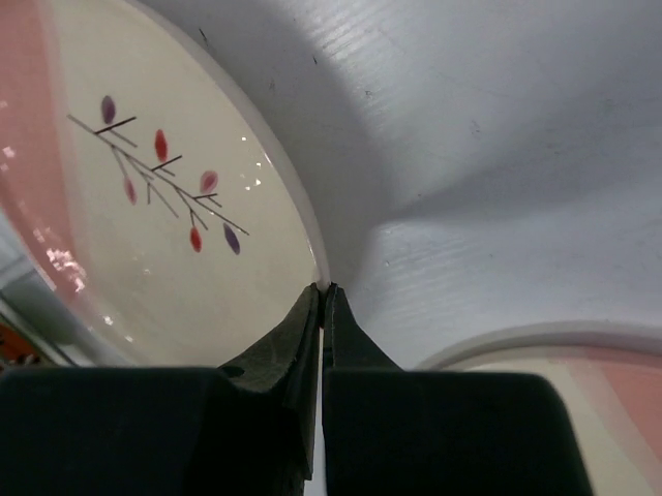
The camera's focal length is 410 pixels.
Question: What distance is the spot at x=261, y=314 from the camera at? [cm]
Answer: That's 20.6 centimetres.

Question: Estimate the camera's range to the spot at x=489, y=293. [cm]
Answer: About 16.9 centimetres from the camera.

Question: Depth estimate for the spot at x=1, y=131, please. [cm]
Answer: I'd say 20.8 centimetres.

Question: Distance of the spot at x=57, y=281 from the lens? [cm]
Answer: Approximately 26.2 centimetres.

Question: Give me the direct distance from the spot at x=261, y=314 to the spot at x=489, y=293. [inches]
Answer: ~4.3 inches

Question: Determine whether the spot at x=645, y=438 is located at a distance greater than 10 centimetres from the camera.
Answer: Yes

